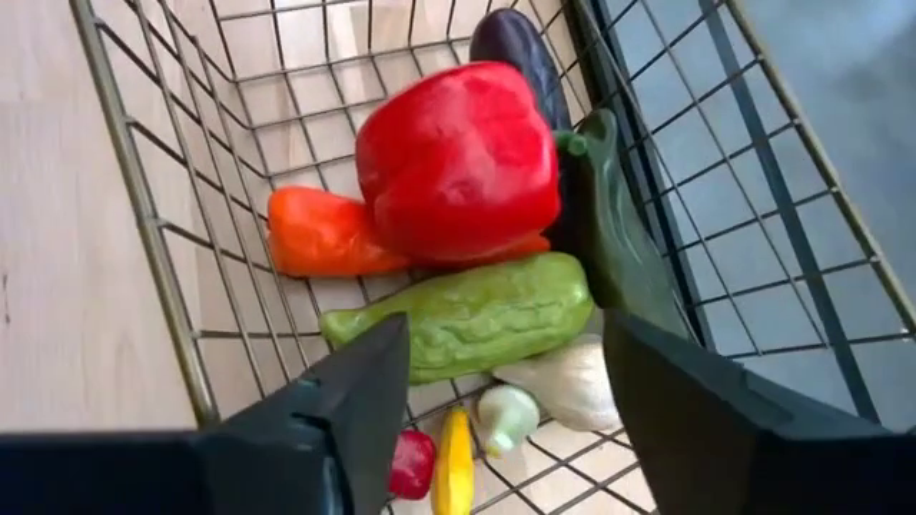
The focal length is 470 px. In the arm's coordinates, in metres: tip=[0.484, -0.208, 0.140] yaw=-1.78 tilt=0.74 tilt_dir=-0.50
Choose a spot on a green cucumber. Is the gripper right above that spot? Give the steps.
Green cucumber: at (458, 318)
Spot straight below the gripper: (421, 375)
Error right in the image: about 0.014 m
Error up in the image: about 0.024 m
Image right, in the arm's axes = (cos(yaw), sin(yaw)) = (cos(-1.78), sin(-1.78)) = (-0.208, -0.978)
Image up, in the arm's axes = (-sin(yaw), cos(yaw)) = (0.978, -0.208)
Move = error right * image right + error up * image up = 0.014 * (-0.208, -0.978) + 0.024 * (0.978, -0.208) = (0.021, -0.019) m
New position = tip + move = (0.484, -0.208) + (0.021, -0.019) = (0.505, -0.227) m
Length of the move = sqrt(0.021^2 + (-0.019)^2) = 0.028 m
Lined up (within 0.02 m)? 0.028 >= 0.02, so no
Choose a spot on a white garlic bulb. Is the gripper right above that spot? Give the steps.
White garlic bulb: at (574, 389)
Spot straight below the gripper: (421, 375)
Error right in the image: about 0.075 m
Error up in the image: about -0.005 m
Image right, in the arm's axes = (cos(yaw), sin(yaw)) = (cos(-1.78), sin(-1.78)) = (-0.208, -0.978)
Image up, in the arm's axes = (-sin(yaw), cos(yaw)) = (0.978, -0.208)
Move = error right * image right + error up * image up = 0.075 * (-0.208, -0.978) + (-0.005) * (0.978, -0.208) = (-0.020, -0.072) m
New position = tip + move = (0.484, -0.208) + (-0.020, -0.072) = (0.464, -0.280) m
Length of the move = sqrt((-0.020)^2 + (-0.072)^2) = 0.075 m
Lined up (within 0.02 m)? 0.075 >= 0.02, so no
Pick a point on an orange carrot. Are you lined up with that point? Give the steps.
Orange carrot: at (322, 235)
Spot straight below the gripper: (421, 375)
Error right in the image: about -0.047 m
Error up in the image: about 0.059 m
Image right, in the arm's axes = (cos(yaw), sin(yaw)) = (cos(-1.78), sin(-1.78)) = (-0.208, -0.978)
Image up, in the arm's axes = (-sin(yaw), cos(yaw)) = (0.978, -0.208)
Move = error right * image right + error up * image up = -0.047 * (-0.208, -0.978) + 0.059 * (0.978, -0.208) = (0.067, 0.034) m
New position = tip + move = (0.484, -0.208) + (0.067, 0.034) = (0.551, -0.174) m
Length of the move = sqrt(0.067^2 + 0.034^2) = 0.075 m
Lined up (within 0.02 m)? 0.075 >= 0.02, so no
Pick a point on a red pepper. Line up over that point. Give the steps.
Red pepper: at (458, 158)
Spot straight below the gripper: (421, 375)
Error right in the image: about 0.001 m
Error up in the image: about 0.074 m
Image right, in the arm's axes = (cos(yaw), sin(yaw)) = (cos(-1.78), sin(-1.78)) = (-0.208, -0.978)
Image up, in the arm's axes = (-sin(yaw), cos(yaw)) = (0.978, -0.208)
Move = error right * image right + error up * image up = 0.001 * (-0.208, -0.978) + 0.074 * (0.978, -0.208) = (0.072, -0.016) m
New position = tip + move = (0.484, -0.208) + (0.072, -0.016) = (0.556, -0.224) m
Length of the move = sqrt(0.072^2 + (-0.016)^2) = 0.074 m
Lined up already (within 0.02 m)? 0.074 >= 0.02, so no
